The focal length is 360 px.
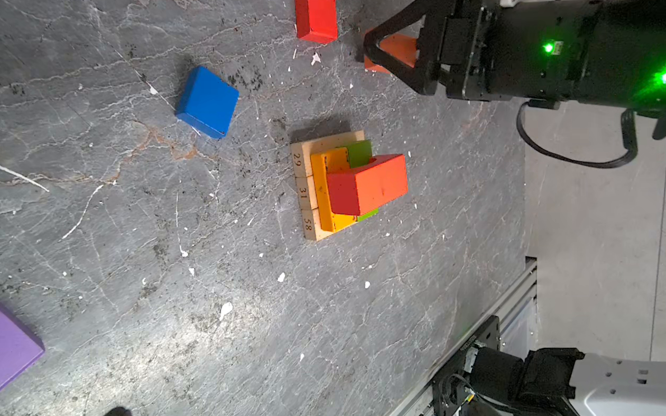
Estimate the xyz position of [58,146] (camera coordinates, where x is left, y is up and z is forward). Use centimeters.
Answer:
(14.0, 2.9, 17.0)

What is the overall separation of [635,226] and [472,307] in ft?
1.08

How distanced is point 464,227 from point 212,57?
0.40m

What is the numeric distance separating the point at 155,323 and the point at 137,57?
0.15m

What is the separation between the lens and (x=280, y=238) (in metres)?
0.28

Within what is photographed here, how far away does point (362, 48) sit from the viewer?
336mm

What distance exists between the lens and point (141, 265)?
201mm

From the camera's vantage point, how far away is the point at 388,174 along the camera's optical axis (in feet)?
0.87

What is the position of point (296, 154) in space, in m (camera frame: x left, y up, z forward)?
(0.030, 0.039, 0.277)

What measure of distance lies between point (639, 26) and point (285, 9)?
215 millimetres

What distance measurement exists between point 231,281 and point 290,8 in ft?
0.65

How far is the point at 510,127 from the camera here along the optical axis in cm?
61.0

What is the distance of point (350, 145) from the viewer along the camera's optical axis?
0.953ft

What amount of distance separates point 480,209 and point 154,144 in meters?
0.47

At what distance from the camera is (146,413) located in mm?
206

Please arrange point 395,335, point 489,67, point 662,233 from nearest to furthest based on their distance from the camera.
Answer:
point 489,67
point 395,335
point 662,233

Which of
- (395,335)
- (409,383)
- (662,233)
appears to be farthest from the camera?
(662,233)

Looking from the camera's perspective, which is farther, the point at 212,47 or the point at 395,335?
the point at 395,335

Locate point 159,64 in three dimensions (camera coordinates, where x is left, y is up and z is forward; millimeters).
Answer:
(104, 79, 205)

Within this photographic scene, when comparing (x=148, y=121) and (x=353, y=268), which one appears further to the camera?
(x=353, y=268)

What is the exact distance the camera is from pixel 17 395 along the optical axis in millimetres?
161

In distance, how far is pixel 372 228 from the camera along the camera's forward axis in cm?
36.1

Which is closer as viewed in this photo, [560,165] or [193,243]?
[193,243]
